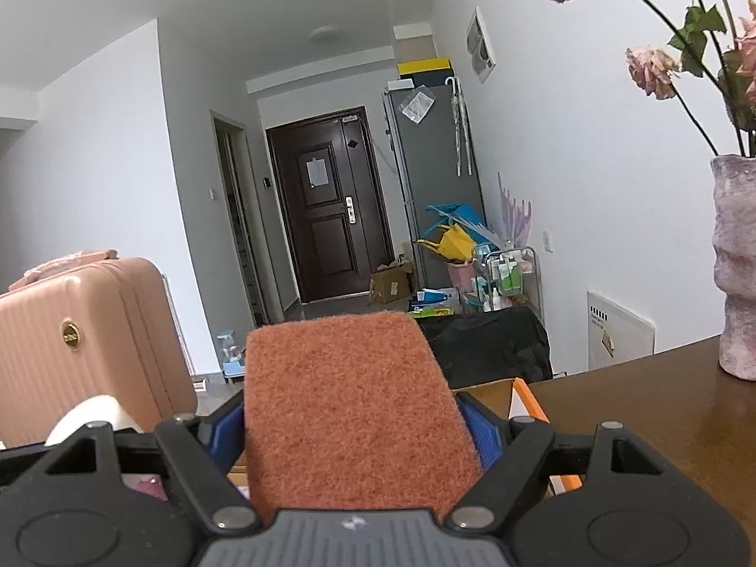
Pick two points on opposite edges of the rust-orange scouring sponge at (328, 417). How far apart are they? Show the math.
True size ~ 6.3 cm
Edges: (245, 420), (460, 414)
Size in the image = sqrt((460 - 245)**2 + (420 - 414)**2) = 215 px
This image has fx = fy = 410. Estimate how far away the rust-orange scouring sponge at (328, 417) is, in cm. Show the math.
Distance = focal length * true size / size in the image = 410 * 6.3 / 215 = 12.0 cm
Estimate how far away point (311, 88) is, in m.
4.165
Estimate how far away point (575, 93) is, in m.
0.985
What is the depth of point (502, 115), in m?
1.784
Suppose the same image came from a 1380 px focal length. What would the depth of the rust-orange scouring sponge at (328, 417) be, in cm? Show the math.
Distance = focal length * true size / size in the image = 1380 * 6.3 / 215 = 40.4 cm
